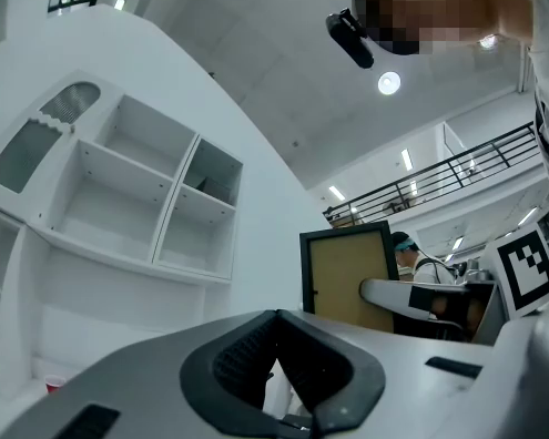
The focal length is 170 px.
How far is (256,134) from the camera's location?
167.9 centimetres

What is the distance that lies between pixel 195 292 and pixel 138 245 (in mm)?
341

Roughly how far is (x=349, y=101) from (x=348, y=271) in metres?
4.283

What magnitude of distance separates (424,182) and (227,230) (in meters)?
4.791

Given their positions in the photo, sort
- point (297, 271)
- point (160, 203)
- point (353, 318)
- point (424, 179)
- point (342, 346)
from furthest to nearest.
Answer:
point (424, 179)
point (297, 271)
point (160, 203)
point (353, 318)
point (342, 346)

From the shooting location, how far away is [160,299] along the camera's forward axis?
0.600 metres

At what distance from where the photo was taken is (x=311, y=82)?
2940 mm

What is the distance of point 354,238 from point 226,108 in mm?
1759

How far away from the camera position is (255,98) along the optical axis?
129.40 inches

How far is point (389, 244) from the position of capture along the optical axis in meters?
0.169

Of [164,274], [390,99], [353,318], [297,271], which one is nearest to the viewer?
[353,318]

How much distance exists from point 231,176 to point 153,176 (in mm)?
462

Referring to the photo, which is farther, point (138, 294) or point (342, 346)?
point (138, 294)

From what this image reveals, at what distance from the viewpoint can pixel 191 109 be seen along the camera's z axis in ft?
3.586

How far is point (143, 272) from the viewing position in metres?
0.526

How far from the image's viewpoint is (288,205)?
5.407 ft

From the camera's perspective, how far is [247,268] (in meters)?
1.018

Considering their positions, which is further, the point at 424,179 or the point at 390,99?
the point at 424,179

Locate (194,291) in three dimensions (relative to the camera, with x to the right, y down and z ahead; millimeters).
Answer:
(-388, 342, 725)

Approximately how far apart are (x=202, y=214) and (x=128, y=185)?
0.356 m

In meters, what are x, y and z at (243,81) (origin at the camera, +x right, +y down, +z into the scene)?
(-0.646, -2.890, 2.960)

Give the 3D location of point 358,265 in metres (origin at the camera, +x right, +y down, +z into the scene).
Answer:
(0.098, 0.053, 0.177)
